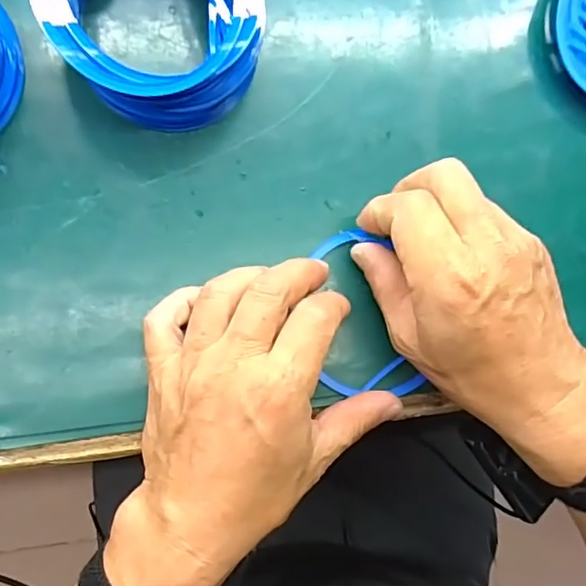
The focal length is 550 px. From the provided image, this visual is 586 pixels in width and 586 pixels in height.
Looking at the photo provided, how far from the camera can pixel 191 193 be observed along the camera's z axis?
304 millimetres

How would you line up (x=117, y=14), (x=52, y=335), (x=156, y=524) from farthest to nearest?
(x=117, y=14)
(x=52, y=335)
(x=156, y=524)

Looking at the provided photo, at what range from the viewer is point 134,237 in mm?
295

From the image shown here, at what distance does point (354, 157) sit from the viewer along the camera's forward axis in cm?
32.5

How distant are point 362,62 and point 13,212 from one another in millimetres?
203

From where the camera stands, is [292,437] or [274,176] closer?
[292,437]

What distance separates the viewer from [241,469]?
23.6 cm

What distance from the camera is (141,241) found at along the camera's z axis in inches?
11.64

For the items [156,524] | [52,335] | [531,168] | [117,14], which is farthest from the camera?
[531,168]

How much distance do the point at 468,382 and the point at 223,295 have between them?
124mm

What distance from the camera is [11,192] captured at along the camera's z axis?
0.941ft

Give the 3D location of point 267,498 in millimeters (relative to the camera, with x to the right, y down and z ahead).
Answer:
(-11, 95, 240)

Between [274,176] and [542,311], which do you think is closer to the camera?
[542,311]

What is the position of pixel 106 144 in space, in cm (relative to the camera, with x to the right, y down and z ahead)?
(-9.6, -7.3, 29.8)

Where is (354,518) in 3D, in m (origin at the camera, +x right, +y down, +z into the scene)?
(0.057, 0.210, 0.486)

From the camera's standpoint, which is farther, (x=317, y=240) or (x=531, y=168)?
(x=531, y=168)

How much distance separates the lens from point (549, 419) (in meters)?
0.260

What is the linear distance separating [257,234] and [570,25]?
0.214m

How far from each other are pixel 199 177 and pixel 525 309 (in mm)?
176

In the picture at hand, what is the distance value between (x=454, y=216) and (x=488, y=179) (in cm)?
9.3

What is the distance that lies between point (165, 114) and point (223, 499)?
0.188 meters

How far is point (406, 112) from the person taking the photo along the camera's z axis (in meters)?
0.333

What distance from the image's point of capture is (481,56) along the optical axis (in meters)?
0.348
